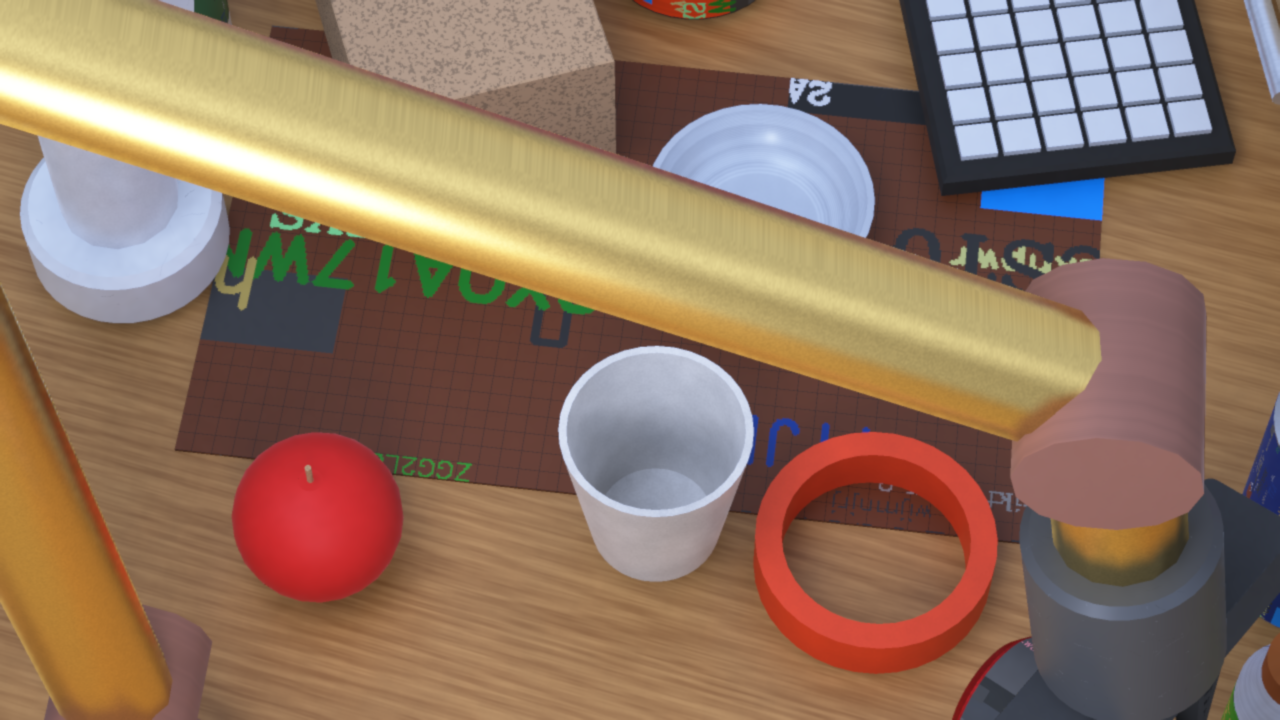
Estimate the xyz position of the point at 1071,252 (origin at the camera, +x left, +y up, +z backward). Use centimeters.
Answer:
(-18.7, 4.7, -132.0)

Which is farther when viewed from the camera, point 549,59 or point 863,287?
point 549,59

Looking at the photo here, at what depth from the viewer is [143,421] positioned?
1281 millimetres

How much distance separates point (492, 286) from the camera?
1.312 m

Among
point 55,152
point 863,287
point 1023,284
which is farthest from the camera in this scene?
point 1023,284

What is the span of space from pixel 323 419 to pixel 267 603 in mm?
87

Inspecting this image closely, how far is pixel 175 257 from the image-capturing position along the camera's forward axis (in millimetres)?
1279

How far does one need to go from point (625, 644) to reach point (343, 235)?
9.07 inches

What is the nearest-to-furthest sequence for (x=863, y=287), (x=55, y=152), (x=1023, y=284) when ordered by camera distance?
(x=863, y=287)
(x=55, y=152)
(x=1023, y=284)

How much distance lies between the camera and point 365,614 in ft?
4.053

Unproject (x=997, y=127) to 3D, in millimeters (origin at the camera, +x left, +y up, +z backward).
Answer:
(-157, 102, -1337)

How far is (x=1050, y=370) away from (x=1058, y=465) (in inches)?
1.13

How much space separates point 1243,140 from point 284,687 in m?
0.487

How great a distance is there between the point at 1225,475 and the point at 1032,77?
0.203m

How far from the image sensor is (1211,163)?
4.392 ft

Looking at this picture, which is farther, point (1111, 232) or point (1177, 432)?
point (1111, 232)

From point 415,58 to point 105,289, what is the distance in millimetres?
162

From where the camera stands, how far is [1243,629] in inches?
39.33

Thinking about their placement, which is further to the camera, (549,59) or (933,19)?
(933,19)

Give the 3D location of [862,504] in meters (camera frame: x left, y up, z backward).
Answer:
(-0.092, -0.060, -1.259)

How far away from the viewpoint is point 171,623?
1.083 meters

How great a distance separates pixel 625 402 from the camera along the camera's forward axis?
1224mm

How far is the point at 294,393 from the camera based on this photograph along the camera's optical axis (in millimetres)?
1286
